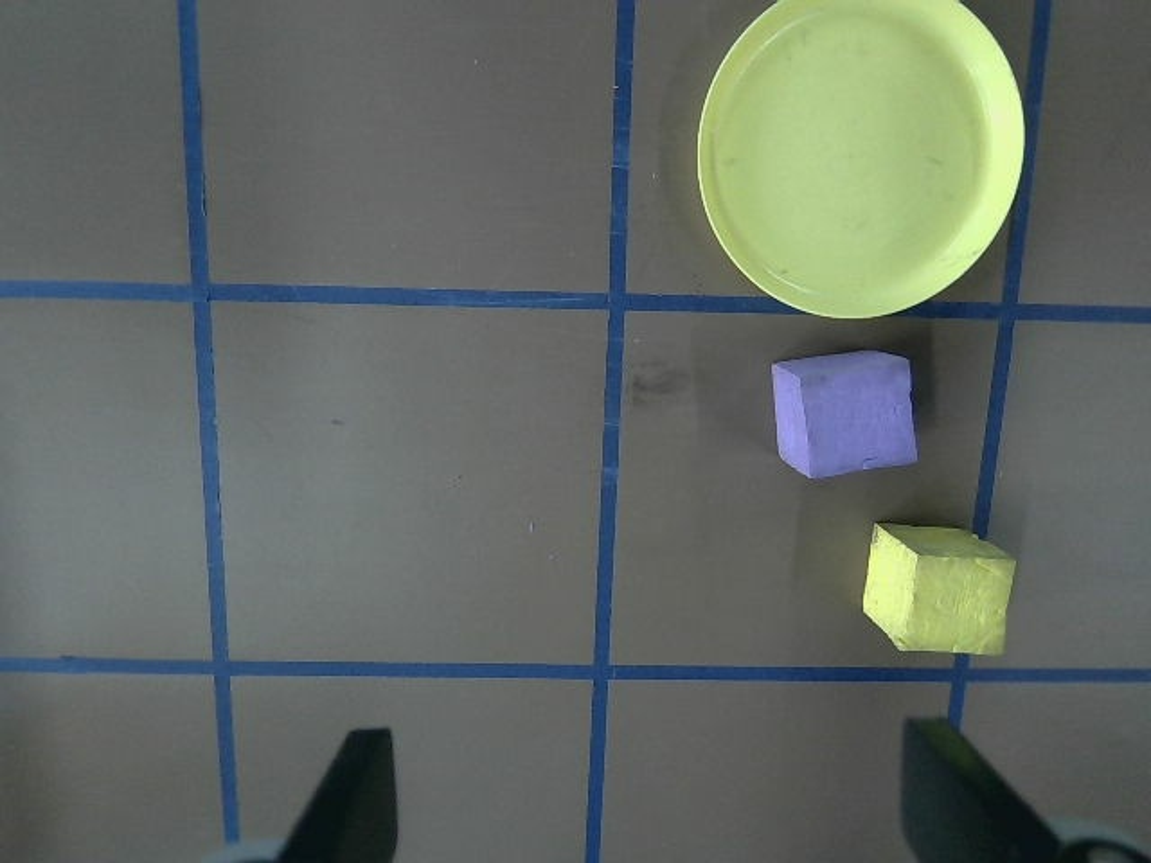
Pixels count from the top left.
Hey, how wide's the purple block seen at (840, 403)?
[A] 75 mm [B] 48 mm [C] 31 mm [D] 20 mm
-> [A]
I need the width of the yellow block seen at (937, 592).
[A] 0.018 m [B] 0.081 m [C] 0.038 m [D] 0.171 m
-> [B]
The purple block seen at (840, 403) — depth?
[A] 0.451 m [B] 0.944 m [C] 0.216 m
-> [A]
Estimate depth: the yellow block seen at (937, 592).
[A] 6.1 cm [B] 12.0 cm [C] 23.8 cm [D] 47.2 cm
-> [D]
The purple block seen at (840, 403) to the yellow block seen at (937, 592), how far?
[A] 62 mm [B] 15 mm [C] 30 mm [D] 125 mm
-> [D]
